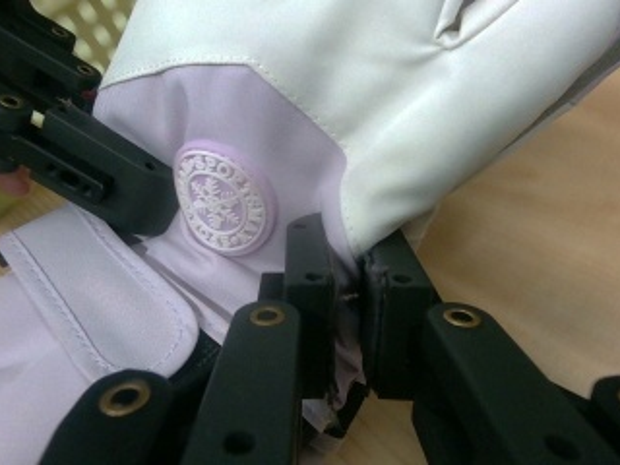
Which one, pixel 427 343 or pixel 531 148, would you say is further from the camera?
pixel 531 148

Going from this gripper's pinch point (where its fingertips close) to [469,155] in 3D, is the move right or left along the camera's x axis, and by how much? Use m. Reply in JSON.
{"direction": "right", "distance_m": 0.025}

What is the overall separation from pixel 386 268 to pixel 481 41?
44 millimetres

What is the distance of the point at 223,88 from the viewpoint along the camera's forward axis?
0.086 m

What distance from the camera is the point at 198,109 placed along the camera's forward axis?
0.089 metres

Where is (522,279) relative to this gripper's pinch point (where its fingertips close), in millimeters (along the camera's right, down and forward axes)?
(82, 13, 63)

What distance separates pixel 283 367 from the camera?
5.7 centimetres

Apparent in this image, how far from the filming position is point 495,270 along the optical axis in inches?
7.07

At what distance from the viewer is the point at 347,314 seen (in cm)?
9.2

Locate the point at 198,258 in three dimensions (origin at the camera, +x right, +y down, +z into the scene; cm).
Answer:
(-2.7, 0.6, 10.0)

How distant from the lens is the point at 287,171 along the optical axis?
0.092 metres

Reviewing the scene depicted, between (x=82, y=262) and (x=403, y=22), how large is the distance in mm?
87

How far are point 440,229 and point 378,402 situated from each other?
0.082 metres

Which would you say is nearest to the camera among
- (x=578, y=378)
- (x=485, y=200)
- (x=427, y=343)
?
(x=427, y=343)

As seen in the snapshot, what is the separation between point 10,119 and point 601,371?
20.1 cm

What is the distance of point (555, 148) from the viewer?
0.208 m

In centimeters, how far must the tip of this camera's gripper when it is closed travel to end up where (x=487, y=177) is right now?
12.8

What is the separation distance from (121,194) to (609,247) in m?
0.185

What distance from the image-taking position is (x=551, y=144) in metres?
0.209

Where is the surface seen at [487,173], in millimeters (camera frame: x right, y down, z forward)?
(86, -29, 207)

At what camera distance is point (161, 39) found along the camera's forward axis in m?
0.088

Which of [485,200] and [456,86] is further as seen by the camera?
[485,200]

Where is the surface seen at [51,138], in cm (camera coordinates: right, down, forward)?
(-6.1, -2.2, 9.8)

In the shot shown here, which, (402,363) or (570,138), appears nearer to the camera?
(402,363)

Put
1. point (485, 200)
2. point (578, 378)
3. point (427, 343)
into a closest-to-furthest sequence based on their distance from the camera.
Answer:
point (427, 343) → point (578, 378) → point (485, 200)

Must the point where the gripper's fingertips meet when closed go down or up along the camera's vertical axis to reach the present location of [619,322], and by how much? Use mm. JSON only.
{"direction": "down", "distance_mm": 27}

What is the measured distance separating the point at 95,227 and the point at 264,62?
6.1 centimetres
